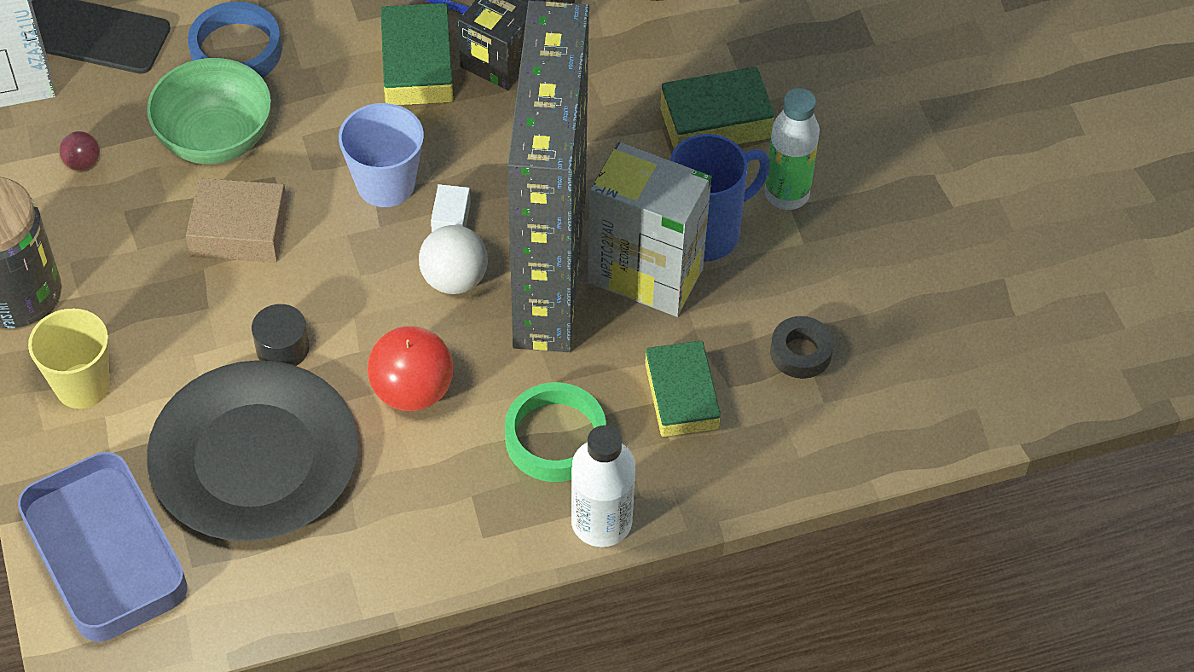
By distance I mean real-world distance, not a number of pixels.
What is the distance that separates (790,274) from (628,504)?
0.340m

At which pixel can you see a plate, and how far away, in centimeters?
[252,450], 210.1 centimeters

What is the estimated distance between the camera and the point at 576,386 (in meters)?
2.122

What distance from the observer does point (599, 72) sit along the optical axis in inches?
93.13

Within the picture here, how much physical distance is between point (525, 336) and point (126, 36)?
0.572 meters

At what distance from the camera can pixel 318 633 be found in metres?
2.004

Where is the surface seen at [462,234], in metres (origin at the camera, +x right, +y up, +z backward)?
(-0.129, 0.097, -2.167)

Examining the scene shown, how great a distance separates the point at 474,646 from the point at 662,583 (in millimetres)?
250

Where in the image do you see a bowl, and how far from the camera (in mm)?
(210,110), 2323 mm

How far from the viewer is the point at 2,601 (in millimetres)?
2823

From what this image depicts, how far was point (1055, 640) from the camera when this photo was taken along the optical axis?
2816 mm

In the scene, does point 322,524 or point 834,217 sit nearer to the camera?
point 322,524

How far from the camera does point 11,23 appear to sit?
2233mm

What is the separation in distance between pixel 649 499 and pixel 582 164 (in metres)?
0.327

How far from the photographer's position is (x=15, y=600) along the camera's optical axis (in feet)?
6.617

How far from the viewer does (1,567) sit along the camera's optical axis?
2.849 meters

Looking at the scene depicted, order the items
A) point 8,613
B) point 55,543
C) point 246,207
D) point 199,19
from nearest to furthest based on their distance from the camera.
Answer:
point 55,543, point 246,207, point 199,19, point 8,613

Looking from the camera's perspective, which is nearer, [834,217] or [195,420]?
[195,420]

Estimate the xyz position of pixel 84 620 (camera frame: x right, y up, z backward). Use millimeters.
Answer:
(-454, -252, -2004)
